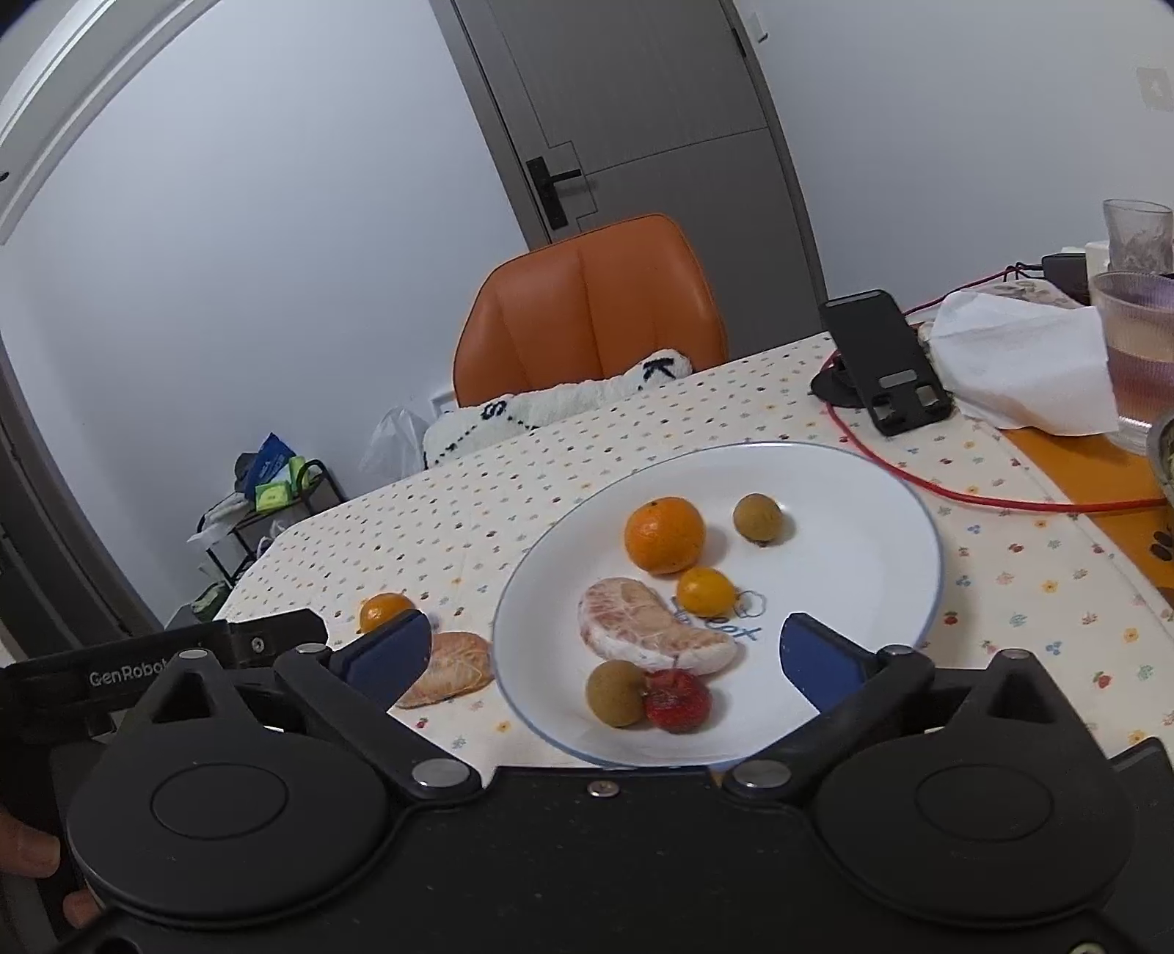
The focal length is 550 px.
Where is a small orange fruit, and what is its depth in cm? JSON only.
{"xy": [703, 588], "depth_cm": 24.5}
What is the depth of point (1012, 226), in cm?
66.3
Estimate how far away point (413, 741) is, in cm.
6.2
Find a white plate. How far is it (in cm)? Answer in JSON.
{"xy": [858, 561], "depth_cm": 23.4}
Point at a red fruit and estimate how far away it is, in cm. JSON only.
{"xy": [679, 700], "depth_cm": 19.6}
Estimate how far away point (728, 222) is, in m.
1.55
